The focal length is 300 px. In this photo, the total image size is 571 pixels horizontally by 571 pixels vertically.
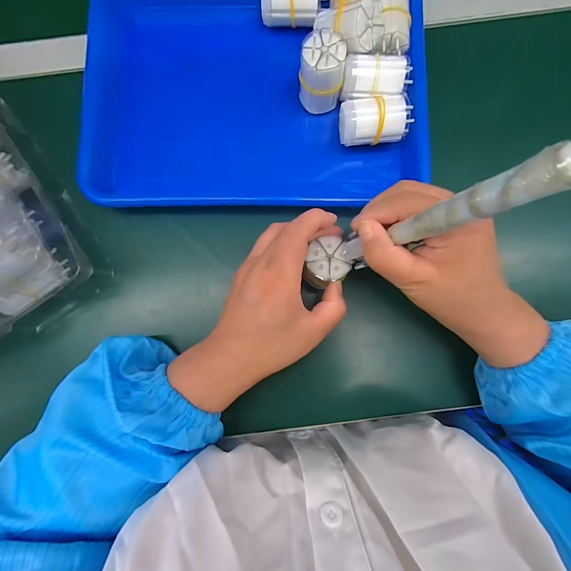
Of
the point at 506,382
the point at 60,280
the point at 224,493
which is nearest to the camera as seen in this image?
the point at 224,493

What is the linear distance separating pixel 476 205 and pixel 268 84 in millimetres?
277

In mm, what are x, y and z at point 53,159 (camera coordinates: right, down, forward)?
(-248, -136, 318)

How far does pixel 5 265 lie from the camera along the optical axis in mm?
228

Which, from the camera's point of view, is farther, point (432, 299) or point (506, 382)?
point (506, 382)

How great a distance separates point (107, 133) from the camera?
28.0 centimetres

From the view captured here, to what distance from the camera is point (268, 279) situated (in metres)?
0.207

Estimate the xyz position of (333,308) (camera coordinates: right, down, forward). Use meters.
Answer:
(0.037, 0.018, 0.230)

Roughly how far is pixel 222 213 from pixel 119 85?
0.150 metres

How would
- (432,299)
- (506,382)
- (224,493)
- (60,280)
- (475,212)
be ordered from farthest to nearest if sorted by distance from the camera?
(60,280), (506,382), (432,299), (224,493), (475,212)

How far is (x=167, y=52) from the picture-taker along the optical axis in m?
0.295

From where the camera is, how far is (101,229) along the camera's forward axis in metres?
0.304

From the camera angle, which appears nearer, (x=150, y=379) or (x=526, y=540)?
(x=526, y=540)

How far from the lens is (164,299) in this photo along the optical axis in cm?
29.4

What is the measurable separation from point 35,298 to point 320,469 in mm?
285

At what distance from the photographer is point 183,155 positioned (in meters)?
0.309

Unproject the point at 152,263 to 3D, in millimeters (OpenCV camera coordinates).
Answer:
(-134, -23, 299)

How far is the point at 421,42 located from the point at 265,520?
16.45 inches

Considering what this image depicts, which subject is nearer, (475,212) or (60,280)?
(475,212)

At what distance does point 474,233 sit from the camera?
0.175 metres

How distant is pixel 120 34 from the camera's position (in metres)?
0.287

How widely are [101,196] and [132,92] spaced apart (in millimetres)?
105

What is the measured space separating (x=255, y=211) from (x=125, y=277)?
151 millimetres
